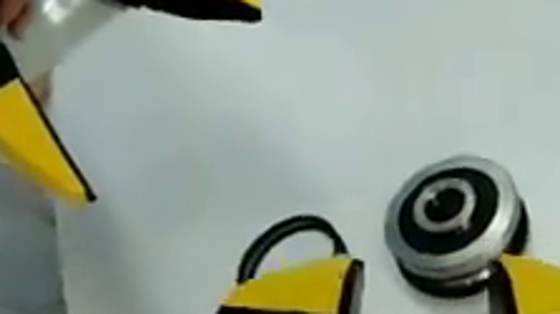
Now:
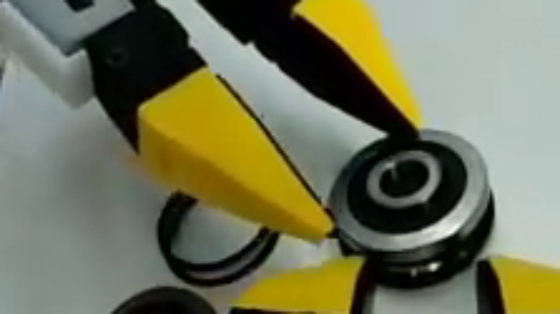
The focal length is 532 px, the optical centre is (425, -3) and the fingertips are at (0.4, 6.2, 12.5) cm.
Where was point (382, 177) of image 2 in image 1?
[426, 206]
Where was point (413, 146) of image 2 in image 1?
[448, 175]
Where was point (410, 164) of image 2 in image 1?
[448, 192]
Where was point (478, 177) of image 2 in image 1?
[508, 192]
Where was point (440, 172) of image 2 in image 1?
[475, 194]
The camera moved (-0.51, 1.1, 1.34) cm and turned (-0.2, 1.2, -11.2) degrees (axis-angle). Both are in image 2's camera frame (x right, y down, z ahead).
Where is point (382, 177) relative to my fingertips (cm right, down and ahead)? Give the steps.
Match in image 1: (426, 206)
Lens distortion: too large to triangulate
Estimated depth ≈ 13.4 cm
Right of the camera ≈ -1.1 cm
Down from the camera ≈ 4.7 cm
Offset = (right, down, depth) - fingertips = (-1.1, 4.7, 13.4) - (0.4, 6.2, 12.5) = (-1.5, -1.5, 0.9) cm
Between the fingers? maybe
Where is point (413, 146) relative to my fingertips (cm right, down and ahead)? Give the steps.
Match in image 1: (448, 175)
Lens distortion: too large to triangulate
Estimated depth ≈ 14.1 cm
Right of the camera ≈ -0.3 cm
Down from the camera ≈ 4.1 cm
Offset = (right, down, depth) - fingertips = (-0.3, 4.1, 14.1) - (0.4, 6.2, 12.5) = (-0.7, -2.1, 1.6) cm
Between the fingers? no
